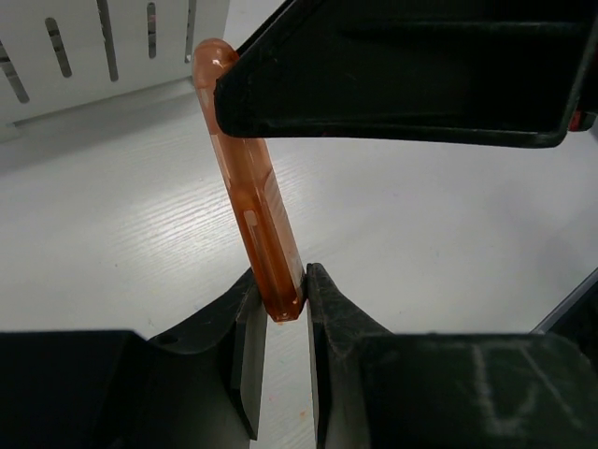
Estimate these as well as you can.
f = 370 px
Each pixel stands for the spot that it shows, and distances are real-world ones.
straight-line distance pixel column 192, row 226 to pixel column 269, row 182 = 8.1 inches
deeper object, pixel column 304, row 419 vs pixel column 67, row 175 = pixel column 67, row 175
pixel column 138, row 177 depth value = 11.7 inches
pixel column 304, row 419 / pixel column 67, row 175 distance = 11.6 inches
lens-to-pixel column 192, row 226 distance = 11.8 inches
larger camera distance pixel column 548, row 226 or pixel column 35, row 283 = pixel column 548, row 226
